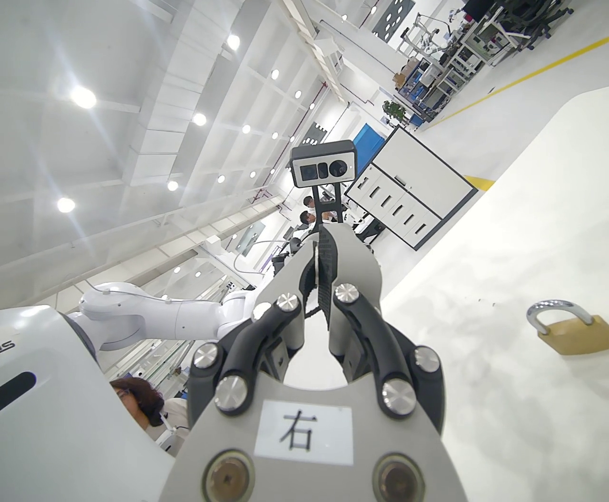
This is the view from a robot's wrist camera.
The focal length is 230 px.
farther one between the surface at (444,432) and the surface at (226,111) ... The surface at (226,111).
camera-nearest of the surface at (70,173) and the surface at (518,303) ... The surface at (518,303).
far object the surface at (119,29) vs the surface at (237,161) ... The surface at (237,161).
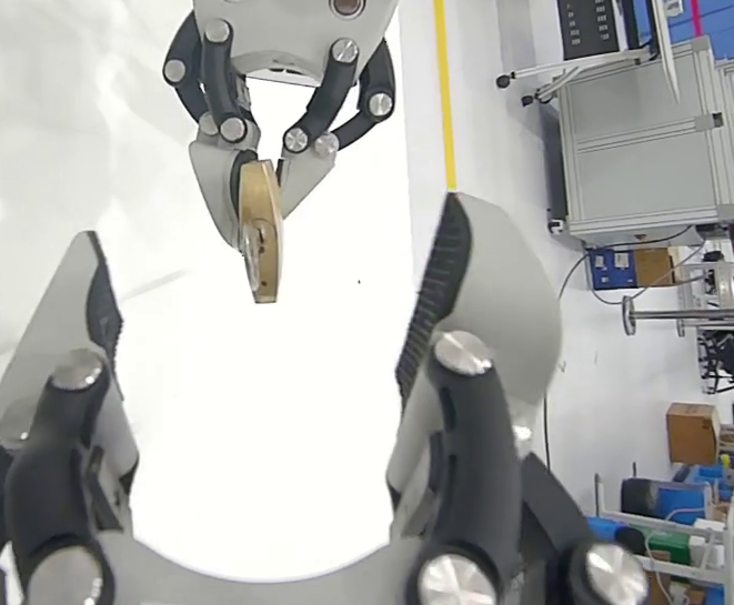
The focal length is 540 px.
farther one between the surface at (589,261) and the surface at (714,492) ... The surface at (714,492).
camera-nearest of the surface at (704,476) and the surface at (522,151) ... The surface at (522,151).
far object the surface at (604,129) vs the surface at (171,8) ... The surface at (604,129).
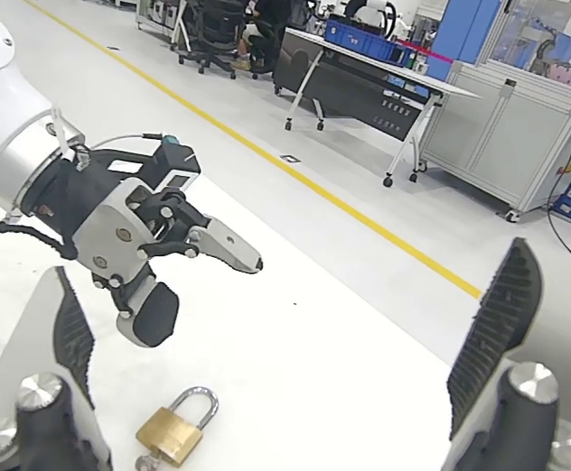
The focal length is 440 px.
farther one between the surface at (172,66) and the surface at (570,184) ... The surface at (172,66).
camera-nearest of the surface at (429,87) and the surface at (283,326) ... The surface at (283,326).
far object the surface at (272,211) vs the surface at (318,51) ... The surface at (318,51).
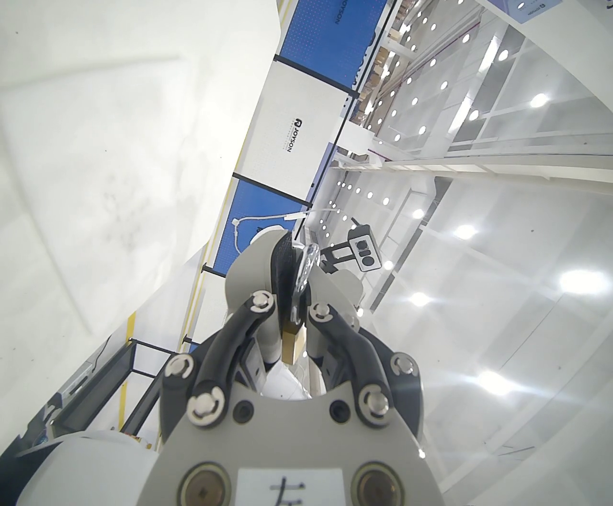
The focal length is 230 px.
farther one between the surface at (449,269) and the surface at (303,5) ... The surface at (449,269).
camera-nearest of the surface at (471,259) and the surface at (98,249) ... The surface at (98,249).
far object the surface at (271,148) vs the surface at (201,123) ... The surface at (271,148).
